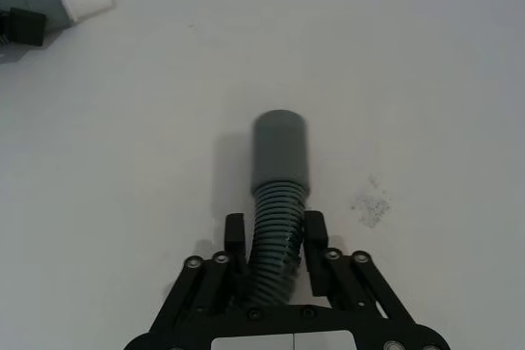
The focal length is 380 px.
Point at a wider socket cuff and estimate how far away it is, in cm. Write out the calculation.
Position in the image: (279, 149)
Opposite edges: (252, 150), (307, 150)
Size in the image = 307 - 252 = 55 px
Physical size ≈ 2.6 cm
Depth = focal length * physical size / size in the image = 380 * 2.6 / 55 = 18.0 cm
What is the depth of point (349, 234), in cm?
17.5
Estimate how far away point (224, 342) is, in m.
0.11
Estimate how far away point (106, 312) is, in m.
0.16
